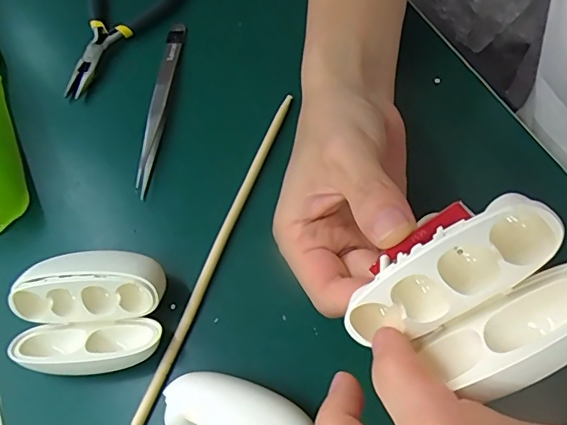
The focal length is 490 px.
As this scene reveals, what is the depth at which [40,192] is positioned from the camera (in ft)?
0.91

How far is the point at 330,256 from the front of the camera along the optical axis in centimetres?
19.0

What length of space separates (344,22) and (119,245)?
16.5cm

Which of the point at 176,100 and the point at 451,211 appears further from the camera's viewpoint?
the point at 176,100

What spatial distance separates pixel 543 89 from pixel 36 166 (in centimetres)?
28.6

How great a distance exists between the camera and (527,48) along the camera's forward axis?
968 millimetres

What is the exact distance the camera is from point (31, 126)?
0.30 metres

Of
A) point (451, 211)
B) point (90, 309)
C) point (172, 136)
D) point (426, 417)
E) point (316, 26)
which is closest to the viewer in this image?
point (426, 417)

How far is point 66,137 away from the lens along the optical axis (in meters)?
0.29

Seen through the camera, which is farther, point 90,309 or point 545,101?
point 545,101

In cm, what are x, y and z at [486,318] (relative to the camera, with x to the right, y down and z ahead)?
(5.8, 3.0, 13.9)

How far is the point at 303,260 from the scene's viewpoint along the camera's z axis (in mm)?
191

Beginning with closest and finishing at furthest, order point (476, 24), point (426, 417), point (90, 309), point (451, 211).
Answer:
point (426, 417) < point (451, 211) < point (90, 309) < point (476, 24)

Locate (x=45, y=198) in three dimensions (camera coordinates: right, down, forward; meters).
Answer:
(-0.135, -0.008, 0.275)

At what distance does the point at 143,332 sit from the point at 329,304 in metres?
0.10

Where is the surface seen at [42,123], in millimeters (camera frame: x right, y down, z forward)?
(-152, -56, 308)

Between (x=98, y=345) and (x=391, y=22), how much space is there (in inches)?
8.80

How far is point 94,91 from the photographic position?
308 millimetres

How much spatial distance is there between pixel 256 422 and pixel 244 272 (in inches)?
3.04

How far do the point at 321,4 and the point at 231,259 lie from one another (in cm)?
14.4

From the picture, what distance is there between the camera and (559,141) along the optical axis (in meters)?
0.28

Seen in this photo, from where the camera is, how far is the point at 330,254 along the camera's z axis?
19.0 cm

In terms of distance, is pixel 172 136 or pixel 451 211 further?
pixel 172 136
